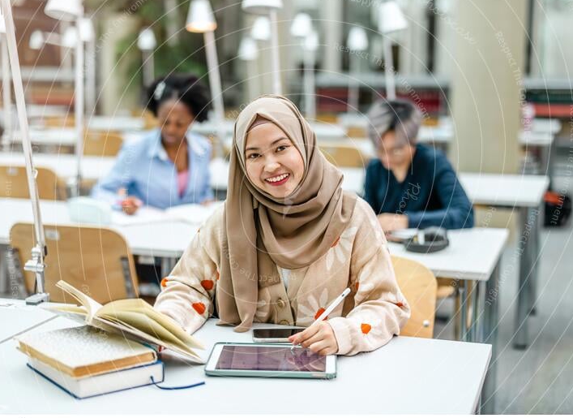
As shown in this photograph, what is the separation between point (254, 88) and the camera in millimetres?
8809

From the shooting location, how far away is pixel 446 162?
9.88 feet

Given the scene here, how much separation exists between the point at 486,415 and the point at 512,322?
2341 millimetres

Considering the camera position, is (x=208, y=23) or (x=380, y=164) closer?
(x=380, y=164)

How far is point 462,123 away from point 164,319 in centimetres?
415

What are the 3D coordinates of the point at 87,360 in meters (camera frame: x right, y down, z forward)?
(-0.35, 0.27, 1.30)

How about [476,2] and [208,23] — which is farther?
[476,2]

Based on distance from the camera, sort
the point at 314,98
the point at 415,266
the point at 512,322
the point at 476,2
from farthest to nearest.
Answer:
1. the point at 314,98
2. the point at 476,2
3. the point at 512,322
4. the point at 415,266

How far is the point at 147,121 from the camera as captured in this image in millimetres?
7520

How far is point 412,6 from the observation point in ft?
35.8

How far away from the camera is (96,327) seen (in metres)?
1.47

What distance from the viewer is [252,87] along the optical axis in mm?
8896

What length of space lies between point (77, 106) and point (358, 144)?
2503 millimetres

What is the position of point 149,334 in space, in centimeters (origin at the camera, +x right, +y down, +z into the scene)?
(-26, 24, 140)

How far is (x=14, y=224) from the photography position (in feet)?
7.83

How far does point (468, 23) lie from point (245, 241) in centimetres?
389

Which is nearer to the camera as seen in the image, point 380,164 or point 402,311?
point 402,311

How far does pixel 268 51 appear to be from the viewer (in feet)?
26.2

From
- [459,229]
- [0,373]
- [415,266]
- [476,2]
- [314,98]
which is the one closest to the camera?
[0,373]

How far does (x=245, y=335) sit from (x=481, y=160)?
3.63 metres

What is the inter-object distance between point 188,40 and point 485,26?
5642 mm

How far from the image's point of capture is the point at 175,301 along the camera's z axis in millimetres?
1719

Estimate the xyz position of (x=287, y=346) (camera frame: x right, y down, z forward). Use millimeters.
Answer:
(2, 288, 1542)
